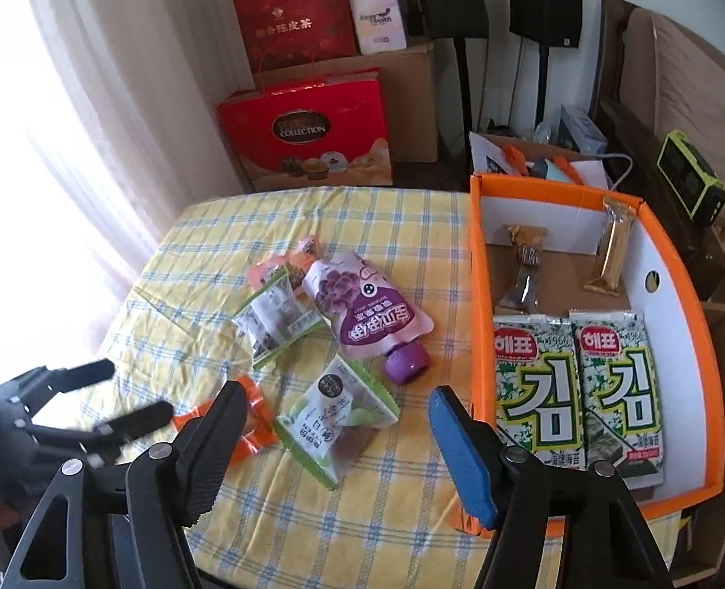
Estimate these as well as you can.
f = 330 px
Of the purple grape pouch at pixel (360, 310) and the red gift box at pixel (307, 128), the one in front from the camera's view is the purple grape pouch.
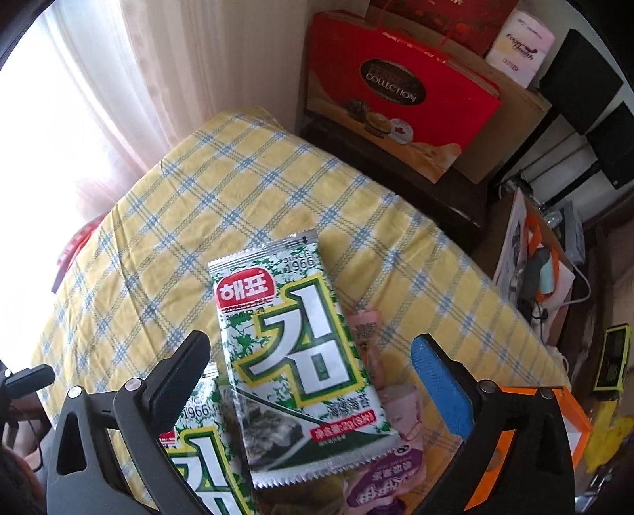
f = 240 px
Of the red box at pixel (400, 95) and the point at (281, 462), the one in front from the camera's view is the point at (281, 462).
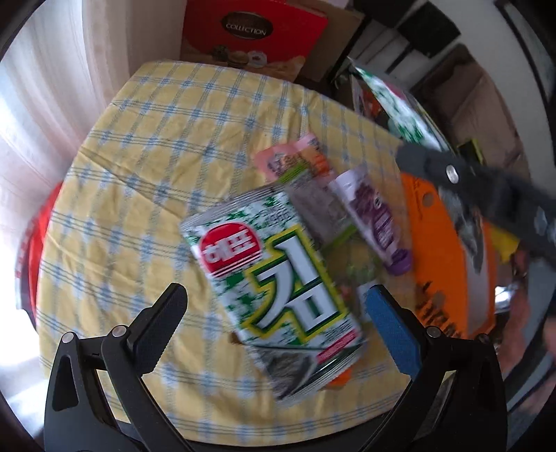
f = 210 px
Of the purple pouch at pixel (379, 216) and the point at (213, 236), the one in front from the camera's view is the point at (213, 236).
